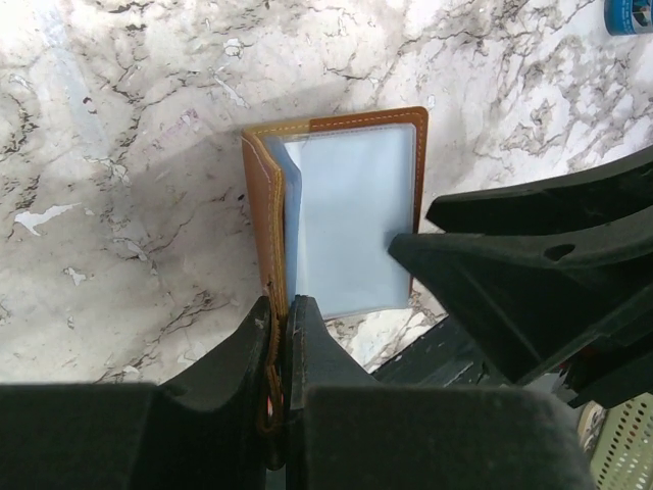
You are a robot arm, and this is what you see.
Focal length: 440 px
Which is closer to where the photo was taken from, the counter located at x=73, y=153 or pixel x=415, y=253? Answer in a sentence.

Between the counter located at x=73, y=153 and pixel x=415, y=253, the lens is nearest to the counter located at x=73, y=153.

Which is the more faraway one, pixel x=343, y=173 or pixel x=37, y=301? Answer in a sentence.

In this photo, of pixel x=343, y=173 and pixel x=37, y=301, the more distant one is pixel x=343, y=173.

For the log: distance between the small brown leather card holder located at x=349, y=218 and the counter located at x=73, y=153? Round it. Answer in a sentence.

Taking depth into account, the small brown leather card holder located at x=349, y=218 and the counter located at x=73, y=153 are 11 cm apart.

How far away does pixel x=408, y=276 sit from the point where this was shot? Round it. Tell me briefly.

The distance between the lens and pixel x=408, y=276 is 22 cm.

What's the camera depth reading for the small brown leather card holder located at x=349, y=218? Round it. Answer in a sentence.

Along the camera's viewing axis, the small brown leather card holder located at x=349, y=218 is 20 cm out.

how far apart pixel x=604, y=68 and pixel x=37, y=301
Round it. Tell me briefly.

The distance of pixel x=604, y=68 from pixel x=37, y=301 is about 45 cm.

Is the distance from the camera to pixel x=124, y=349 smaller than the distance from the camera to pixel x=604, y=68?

yes

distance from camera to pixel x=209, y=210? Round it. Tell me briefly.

Pixel x=209, y=210 is at a depth of 19 cm.

